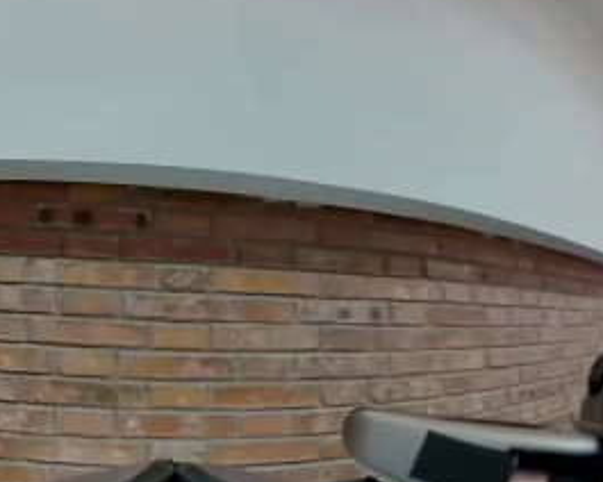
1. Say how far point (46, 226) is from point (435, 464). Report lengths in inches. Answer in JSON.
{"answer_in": 27.8}
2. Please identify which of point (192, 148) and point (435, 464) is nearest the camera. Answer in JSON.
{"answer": "point (435, 464)"}
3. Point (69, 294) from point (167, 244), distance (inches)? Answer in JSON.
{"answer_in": 8.7}
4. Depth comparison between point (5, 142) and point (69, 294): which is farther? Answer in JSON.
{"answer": "point (69, 294)"}
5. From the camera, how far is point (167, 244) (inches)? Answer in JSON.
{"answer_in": 25.6}
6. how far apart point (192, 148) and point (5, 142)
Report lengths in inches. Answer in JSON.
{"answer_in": 12.8}
